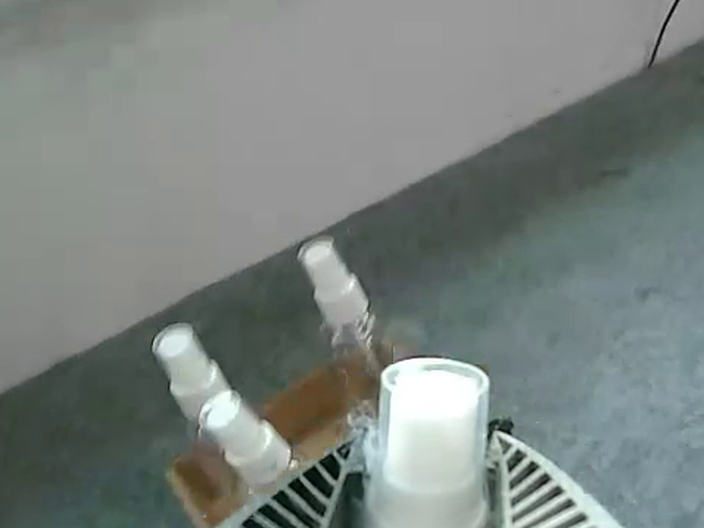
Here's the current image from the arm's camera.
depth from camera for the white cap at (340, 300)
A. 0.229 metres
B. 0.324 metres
B
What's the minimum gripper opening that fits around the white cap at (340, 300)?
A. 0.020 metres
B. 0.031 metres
A
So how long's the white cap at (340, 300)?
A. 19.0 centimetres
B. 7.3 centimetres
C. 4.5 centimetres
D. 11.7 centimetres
C
